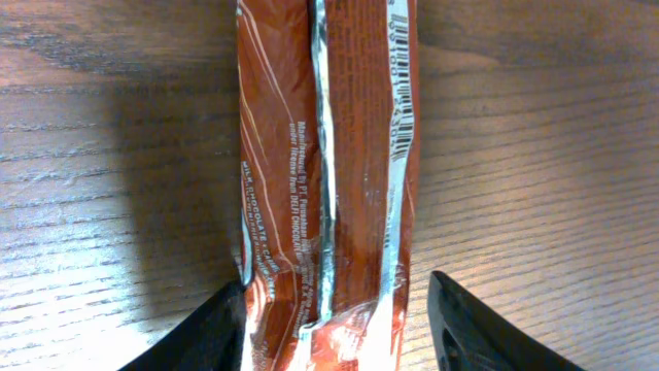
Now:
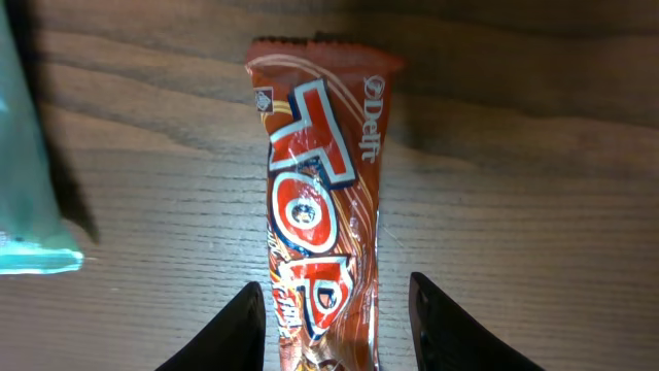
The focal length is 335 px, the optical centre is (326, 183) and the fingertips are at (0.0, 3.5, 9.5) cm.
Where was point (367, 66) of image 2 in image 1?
out of view
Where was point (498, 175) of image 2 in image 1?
[519, 72]
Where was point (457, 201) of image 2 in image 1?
[481, 111]
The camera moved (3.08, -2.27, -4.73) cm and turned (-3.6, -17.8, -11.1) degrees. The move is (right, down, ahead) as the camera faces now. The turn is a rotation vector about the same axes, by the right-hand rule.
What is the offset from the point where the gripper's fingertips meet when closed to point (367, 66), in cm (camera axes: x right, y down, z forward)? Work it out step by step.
Match in image 1: out of view, so can't triangulate
Depth by eye ≈ 10.1 cm
Right of the camera = (x - centre x) × depth / focal length = (367 - 326) × 10.1 / 335 = 1.2 cm
Down from the camera = (y - centre y) × depth / focal length = (66 - 183) × 10.1 / 335 = -3.5 cm
Offset = (right, down, depth) - fingertips = (1.2, -3.5, 10.1) - (0.0, 3.5, 9.5) = (1.2, -7.0, 0.6) cm
Between the fingers? no
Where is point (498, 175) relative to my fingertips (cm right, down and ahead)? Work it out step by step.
Match in image 1: (519, 72)
Lens distortion: small
Without the rotation = (519, 72) rotated by (3.6, 17.8, 11.1) degrees = (732, 75)
Parallax in x = 732 - 498 = 234 px
Pixels from centre = 732 - 326 = 406 px
Depth = (focal length × move right - pixels from centre × move ahead) / parallax = (335 × 3.08 - 406 × (-4.73)) / 234 = (1031.8 - (-1920.38)) / 234 = 2952.18 / 234 = 12.6 cm
Right of the camera = (x - centre x) × depth / focal length = (498 - 326) × 12.6 / 335 = 6.5 cm
Down from the camera = (y - centre y) × depth / focal length = (175 - 183) × 12.6 / 335 = -0.3 cm
Offset = (right, down, depth) - fingertips = (6.5, -0.3, 12.6) - (0.0, 3.5, 9.5) = (6.5, -3.8, 3.1) cm
Between the fingers? no
